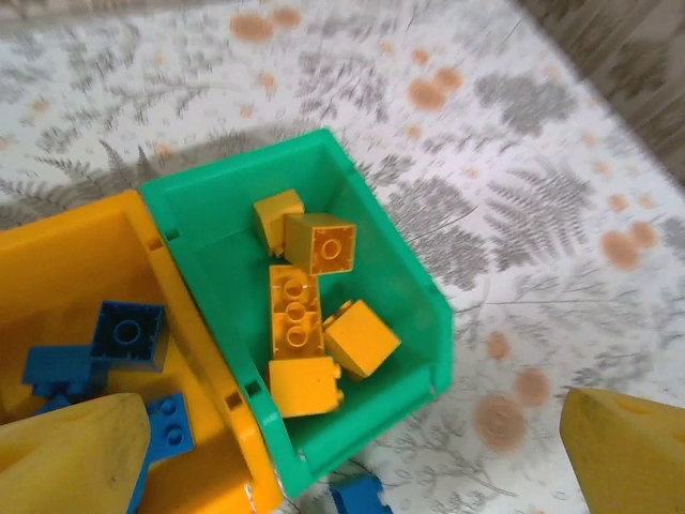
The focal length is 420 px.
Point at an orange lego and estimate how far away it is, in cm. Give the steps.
Pixel: (303, 384)
Edges: (304, 359), (307, 414)
Size in pixels = sqrt((307 - 304)^2 + (414 - 359)^2) = 55 px
Actual size ≈ 3.1 cm
Depth = focal length * actual size / size in pixels = 420 * 3.1 / 55 = 23.7 cm
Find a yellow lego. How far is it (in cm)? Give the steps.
Pixel: (360, 342)
Edges: (334, 315), (381, 363)
Size in pixels = sqrt((381 - 334)^2 + (363 - 315)^2) = 67 px
Actual size ≈ 4.2 cm
Depth = focal length * actual size / size in pixels = 420 * 4.2 / 67 = 26.3 cm
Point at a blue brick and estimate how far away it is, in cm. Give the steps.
Pixel: (355, 497)
Edges: (332, 494), (380, 494)
Size in pixels = 380 - 332 = 48 px
Actual size ≈ 2.8 cm
Depth = focal length * actual size / size in pixels = 420 * 2.8 / 48 = 24.5 cm
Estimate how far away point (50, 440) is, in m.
0.07
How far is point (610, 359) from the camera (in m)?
0.34
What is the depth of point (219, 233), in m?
0.29
